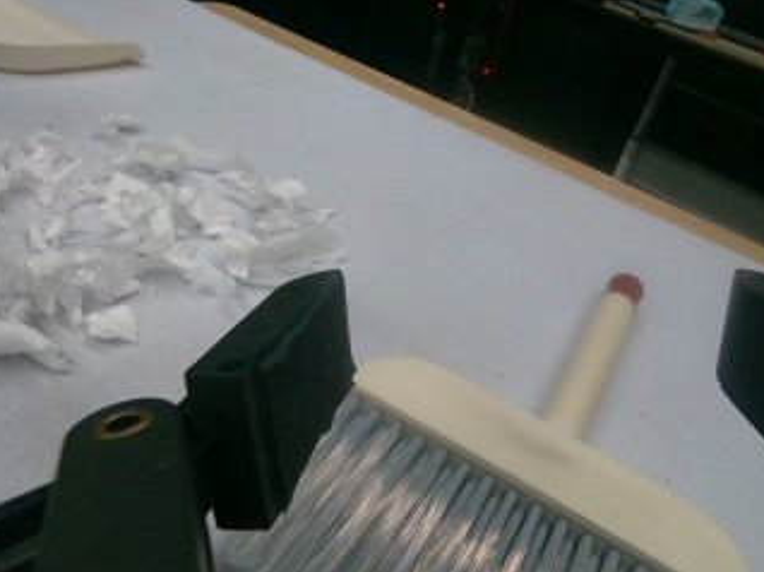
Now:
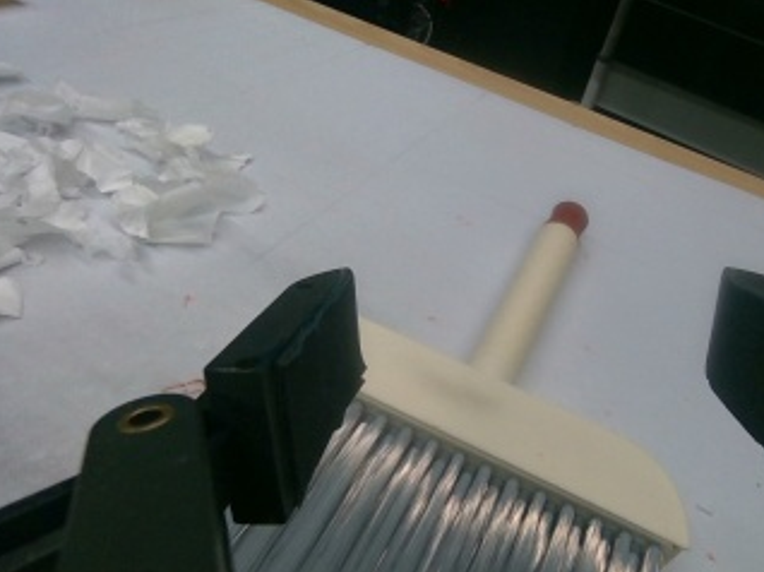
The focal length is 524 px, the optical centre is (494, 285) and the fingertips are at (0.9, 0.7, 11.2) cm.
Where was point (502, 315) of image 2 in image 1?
[568, 375]
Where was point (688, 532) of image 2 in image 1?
out of view
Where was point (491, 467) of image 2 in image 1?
[568, 522]
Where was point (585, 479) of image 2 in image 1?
[657, 541]
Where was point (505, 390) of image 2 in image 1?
[576, 446]
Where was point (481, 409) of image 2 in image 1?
[556, 463]
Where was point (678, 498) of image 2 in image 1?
[747, 567]
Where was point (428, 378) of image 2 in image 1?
[503, 428]
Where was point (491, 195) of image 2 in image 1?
[551, 262]
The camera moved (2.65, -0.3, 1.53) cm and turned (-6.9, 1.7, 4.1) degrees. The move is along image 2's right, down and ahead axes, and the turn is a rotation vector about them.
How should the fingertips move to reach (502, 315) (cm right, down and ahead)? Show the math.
In image 1: (568, 375)
Lens distortion: small
Corrected for the turn = (568, 375) rotated by (6.9, -1.7, -4.1) degrees = (555, 306)
Disparity in x = 555 − 502 = 53 px
Pixels from centre = 555 − 494 = 61 px
Depth = (focal length × move right − pixels from centre × move ahead) / disparity = (524 × 2.65 − 61 × 1.53) / 53 = (1388.6 − 93.33) / 53 = 1295.27 / 53 = 24.4 cm
Right of the camera = (x − centre x) × depth / focal length = (502 − 494) × 24.4 / 524 = 0.4 cm
Down from the camera = (y − centre y) × depth / focal length = (315 − 285) × 24.4 / 524 = 1.4 cm
From the fingertips = (right, down, depth) − fingertips = (0.4, 1.4, 24.4) − (0.9, 0.7, 11.2) = (-0.5, 0.7, 13.2) cm
Would the fingertips close on that exact spot? no
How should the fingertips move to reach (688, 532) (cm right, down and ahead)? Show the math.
In image 1: out of view, so can't triangulate
Depth ≈ 17.5 cm
Right of the camera = (x − centre x) × depth / focal length = (688 − 494) × 17.5 / 524 = 6.5 cm
Down from the camera = (y − centre y) × depth / focal length = (532 − 285) × 17.5 / 524 = 8.2 cm
From the fingertips = (right, down, depth) − fingertips = (6.5, 8.2, 17.5) − (0.9, 0.7, 11.2) = (5.6, 7.5, 6.3) cm
Would the fingertips close on that exact spot? no
